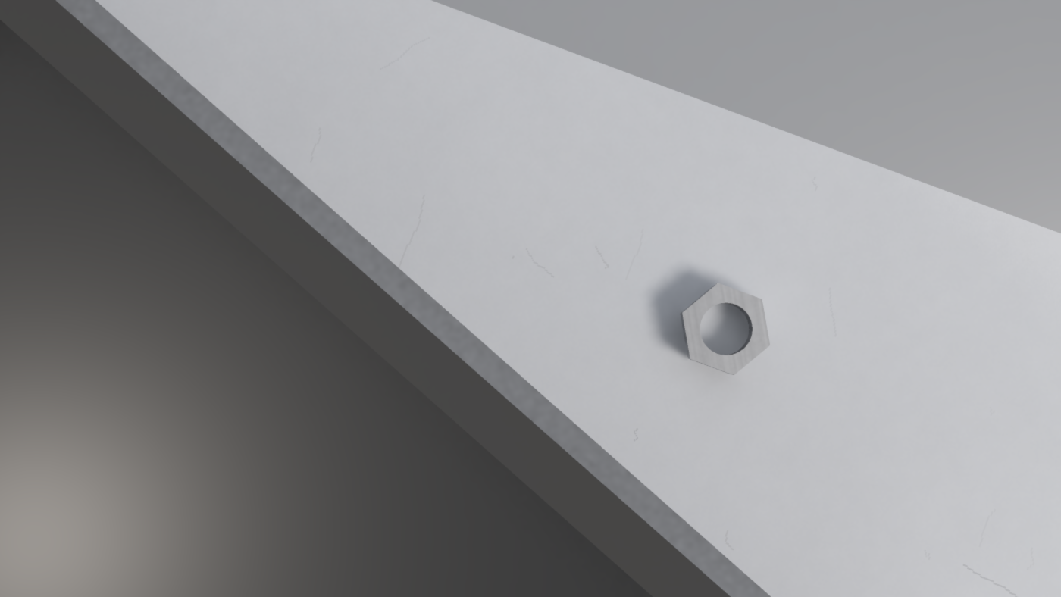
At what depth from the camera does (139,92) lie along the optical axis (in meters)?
0.295

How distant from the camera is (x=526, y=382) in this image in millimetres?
453

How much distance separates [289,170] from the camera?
46.5 cm

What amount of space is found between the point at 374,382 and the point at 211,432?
0.034m

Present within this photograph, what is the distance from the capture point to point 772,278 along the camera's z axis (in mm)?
464

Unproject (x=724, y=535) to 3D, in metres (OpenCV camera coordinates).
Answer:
(0.039, 0.048, 0.463)

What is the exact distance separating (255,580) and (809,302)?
125 millimetres

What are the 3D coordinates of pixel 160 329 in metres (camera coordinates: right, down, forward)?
(-0.074, 0.006, 0.462)

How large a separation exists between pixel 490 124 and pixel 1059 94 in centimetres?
91.9

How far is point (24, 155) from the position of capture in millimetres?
463

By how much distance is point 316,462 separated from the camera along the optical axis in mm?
461

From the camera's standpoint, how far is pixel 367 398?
0.461m

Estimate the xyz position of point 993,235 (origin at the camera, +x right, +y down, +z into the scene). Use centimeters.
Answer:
(9.3, -1.3, 46.3)

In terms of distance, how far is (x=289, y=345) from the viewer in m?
0.462

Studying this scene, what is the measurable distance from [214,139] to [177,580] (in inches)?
7.24

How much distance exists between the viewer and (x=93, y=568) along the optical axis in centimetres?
46.1

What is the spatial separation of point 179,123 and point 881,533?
215 mm

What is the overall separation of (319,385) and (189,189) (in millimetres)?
47
